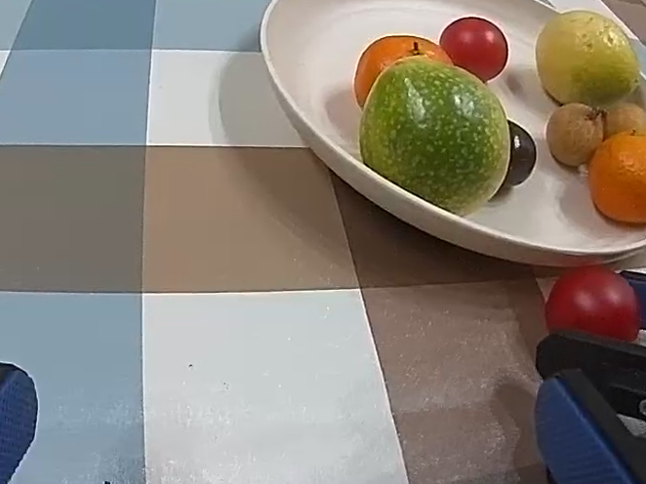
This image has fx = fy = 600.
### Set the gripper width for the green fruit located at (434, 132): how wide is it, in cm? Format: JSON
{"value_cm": 4.9}

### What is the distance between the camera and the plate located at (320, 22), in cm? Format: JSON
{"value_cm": 27.7}

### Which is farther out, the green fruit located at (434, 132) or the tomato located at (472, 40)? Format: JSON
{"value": "tomato"}

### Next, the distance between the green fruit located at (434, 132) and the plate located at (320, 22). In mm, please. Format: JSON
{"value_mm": 123}

